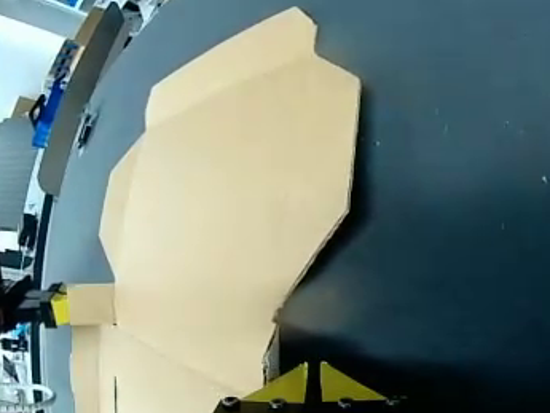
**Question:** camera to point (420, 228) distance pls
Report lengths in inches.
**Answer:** Depth: 4.1 in.

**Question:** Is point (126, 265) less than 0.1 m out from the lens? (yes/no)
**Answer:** no

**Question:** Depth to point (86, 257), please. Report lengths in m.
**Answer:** Around 0.369 m.

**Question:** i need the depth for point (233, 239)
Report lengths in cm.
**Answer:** It's roughly 16.8 cm from the lens.

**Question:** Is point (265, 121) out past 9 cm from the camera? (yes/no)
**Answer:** yes

